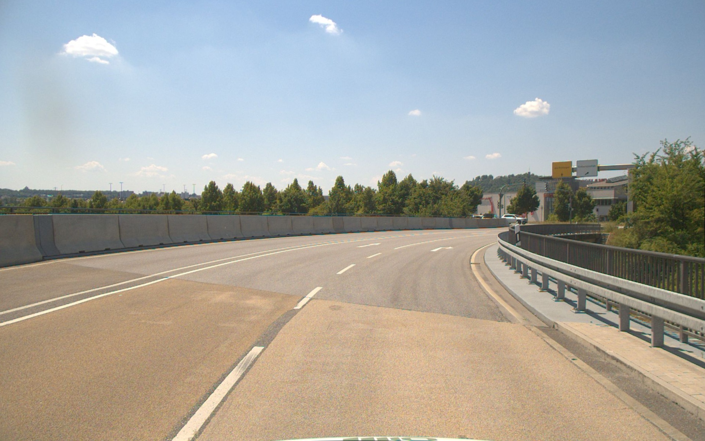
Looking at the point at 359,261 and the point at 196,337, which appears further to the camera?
the point at 359,261

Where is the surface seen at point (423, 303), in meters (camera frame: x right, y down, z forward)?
(1.22, 1.53, 11.03)

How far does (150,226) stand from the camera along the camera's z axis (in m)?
22.5

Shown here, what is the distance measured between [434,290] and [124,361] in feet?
26.3

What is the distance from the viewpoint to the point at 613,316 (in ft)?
30.0

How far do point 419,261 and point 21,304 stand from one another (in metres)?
14.0

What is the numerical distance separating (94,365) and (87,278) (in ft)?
25.7

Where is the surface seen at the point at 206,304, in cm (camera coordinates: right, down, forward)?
(-259, 142, 1007)

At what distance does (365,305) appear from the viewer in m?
10.6

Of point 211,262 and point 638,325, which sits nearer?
point 638,325

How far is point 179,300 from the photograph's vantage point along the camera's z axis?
1035 centimetres

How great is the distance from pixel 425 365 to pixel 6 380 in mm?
4006

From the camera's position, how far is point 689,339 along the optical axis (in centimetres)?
707

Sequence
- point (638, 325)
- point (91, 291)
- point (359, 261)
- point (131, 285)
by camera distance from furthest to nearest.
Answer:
point (359, 261) → point (131, 285) → point (91, 291) → point (638, 325)

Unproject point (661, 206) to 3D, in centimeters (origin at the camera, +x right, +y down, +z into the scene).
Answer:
(2837, -96, 5549)

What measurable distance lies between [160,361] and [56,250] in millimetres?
12529

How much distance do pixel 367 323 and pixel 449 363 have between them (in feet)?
7.92

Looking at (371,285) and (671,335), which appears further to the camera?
(371,285)

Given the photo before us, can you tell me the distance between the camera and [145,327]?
793 centimetres

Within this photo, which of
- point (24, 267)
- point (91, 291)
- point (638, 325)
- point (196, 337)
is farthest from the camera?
point (24, 267)

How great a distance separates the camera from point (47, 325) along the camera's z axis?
773 cm

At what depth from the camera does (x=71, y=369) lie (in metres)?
5.78

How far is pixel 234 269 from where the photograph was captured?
1612 centimetres
